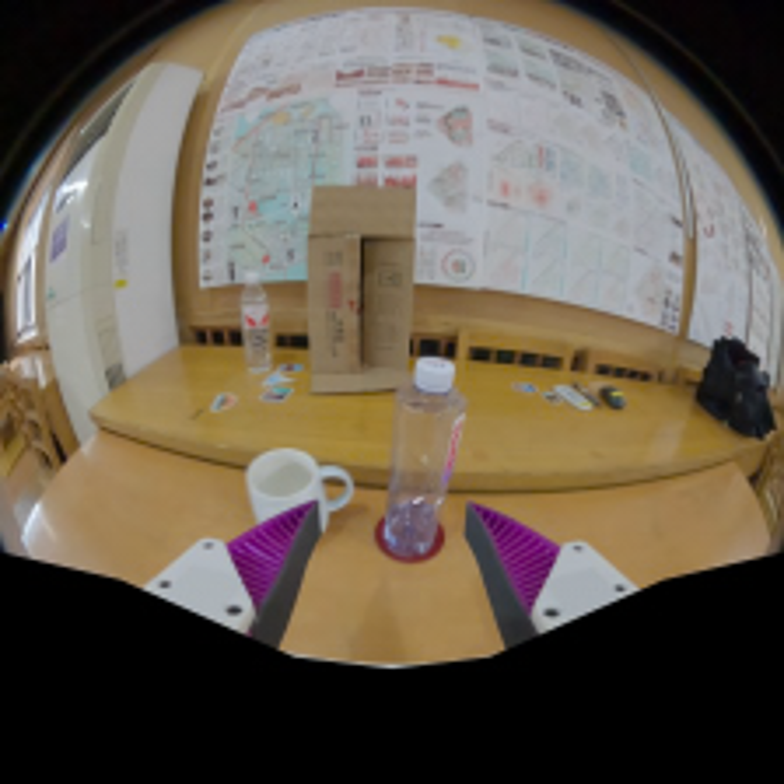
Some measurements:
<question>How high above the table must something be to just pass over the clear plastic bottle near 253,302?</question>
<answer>Its top is 25.8 centimetres up.</answer>
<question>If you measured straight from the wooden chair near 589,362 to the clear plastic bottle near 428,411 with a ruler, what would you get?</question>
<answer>Somewhere around 82.4 centimetres.</answer>
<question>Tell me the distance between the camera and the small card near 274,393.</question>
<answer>57.5 centimetres.</answer>
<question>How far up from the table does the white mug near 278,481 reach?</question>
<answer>Its top is 10.1 centimetres up.</answer>
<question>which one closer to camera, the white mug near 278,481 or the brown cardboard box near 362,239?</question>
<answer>Going with the white mug.</answer>
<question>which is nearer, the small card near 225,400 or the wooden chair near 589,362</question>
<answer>The closer one is the small card.</answer>
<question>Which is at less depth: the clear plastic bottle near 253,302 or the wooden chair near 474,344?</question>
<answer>The closer one is the clear plastic bottle.</answer>
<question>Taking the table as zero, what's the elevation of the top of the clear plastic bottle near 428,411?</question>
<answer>Its top is 23.5 centimetres up.</answer>
